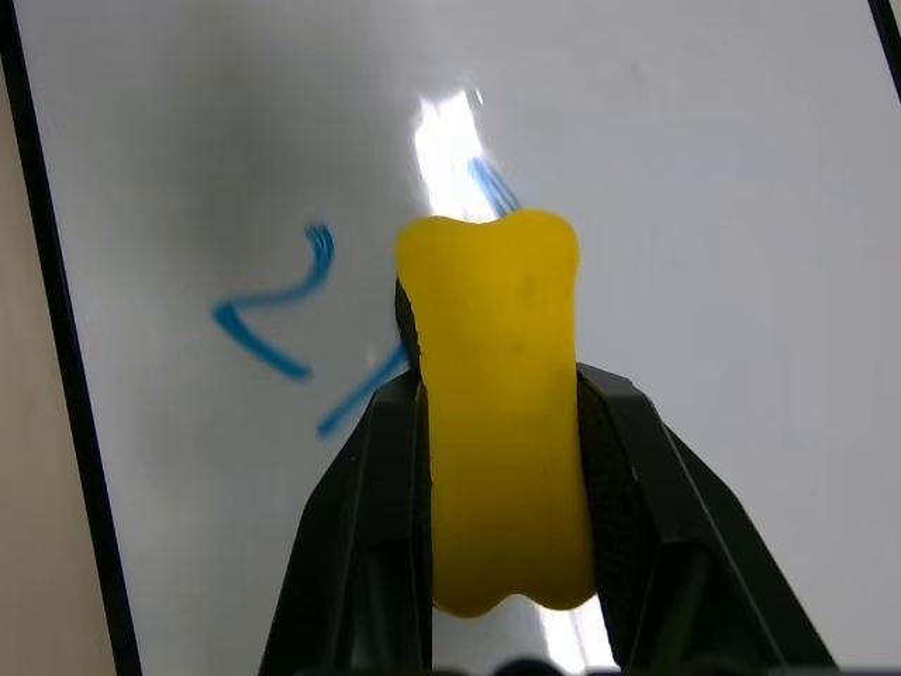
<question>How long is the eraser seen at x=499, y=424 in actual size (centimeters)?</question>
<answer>5.8 cm</answer>
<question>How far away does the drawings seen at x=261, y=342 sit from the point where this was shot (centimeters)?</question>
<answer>12.3 cm</answer>
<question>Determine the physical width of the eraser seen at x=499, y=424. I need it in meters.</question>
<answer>0.023 m</answer>
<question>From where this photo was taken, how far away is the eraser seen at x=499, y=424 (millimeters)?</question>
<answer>84 mm</answer>
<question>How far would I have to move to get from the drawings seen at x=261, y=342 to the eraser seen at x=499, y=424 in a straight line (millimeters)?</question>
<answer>63 mm</answer>
